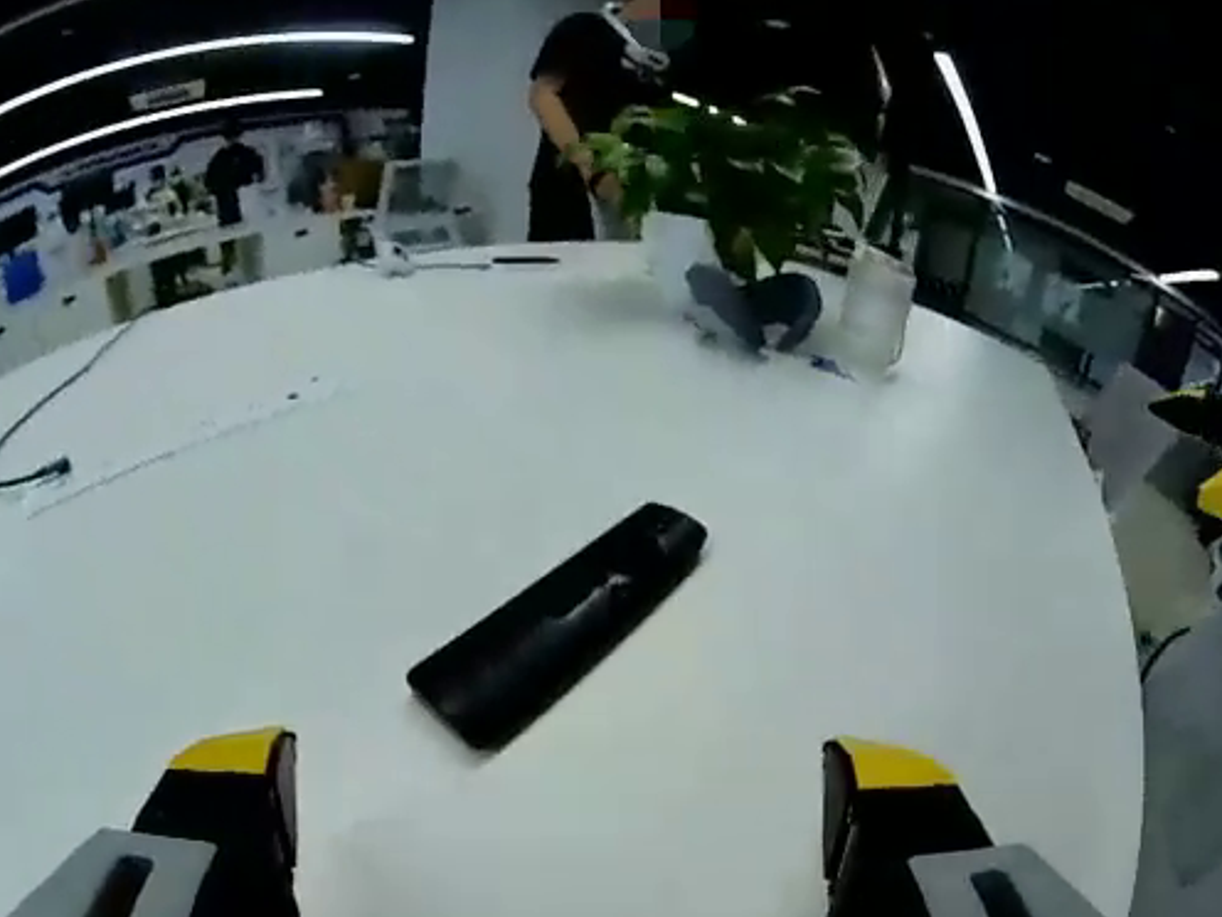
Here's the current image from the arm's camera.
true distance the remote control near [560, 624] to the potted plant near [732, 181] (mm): 528
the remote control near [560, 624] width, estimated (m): 0.04
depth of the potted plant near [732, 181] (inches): 19
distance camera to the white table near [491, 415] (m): 0.35
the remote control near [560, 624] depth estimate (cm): 19
